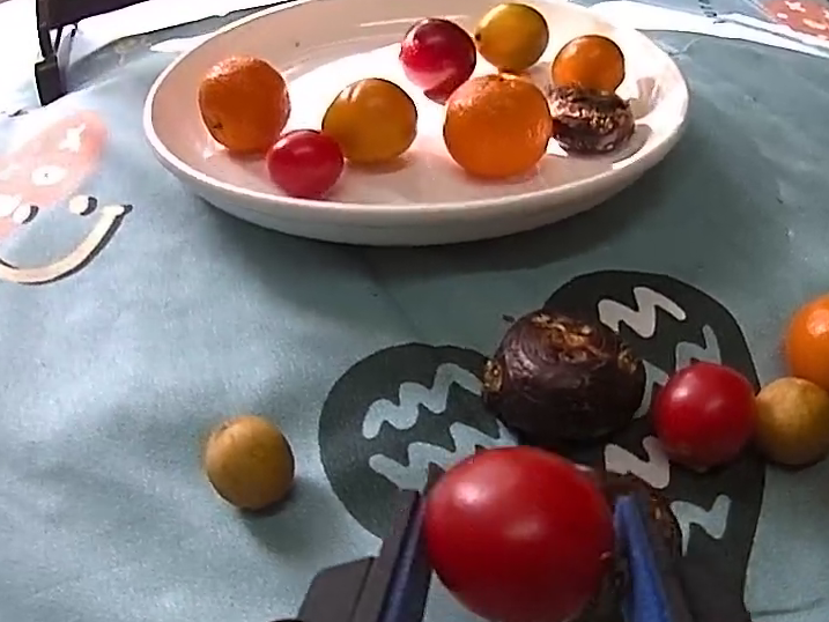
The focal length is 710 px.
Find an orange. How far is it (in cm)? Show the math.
Location: (497, 124)
Endpoints: (443, 126), (552, 126)
Apparent size = 552 − 443 = 109 px
Actual size ≈ 4.4 cm
Distance = focal length × actual size ÷ apparent size = 710 × 4.4 ÷ 109 = 28.7 cm
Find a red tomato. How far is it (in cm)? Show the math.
Location: (517, 525)
Endpoints: (426, 538), (612, 538)
Apparent size = 612 − 426 = 186 px
Actual size ≈ 2.9 cm
Distance = focal length × actual size ÷ apparent size = 710 × 2.9 ÷ 186 = 11.1 cm
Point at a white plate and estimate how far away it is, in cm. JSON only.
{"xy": [337, 39], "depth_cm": 39.0}
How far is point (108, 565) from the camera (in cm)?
16.6
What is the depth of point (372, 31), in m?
0.396
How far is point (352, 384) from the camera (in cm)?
22.0
